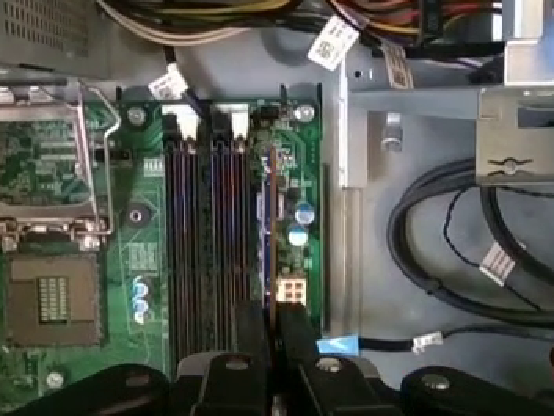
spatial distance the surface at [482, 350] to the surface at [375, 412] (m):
0.220
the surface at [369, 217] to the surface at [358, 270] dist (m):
0.026
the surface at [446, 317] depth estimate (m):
0.302
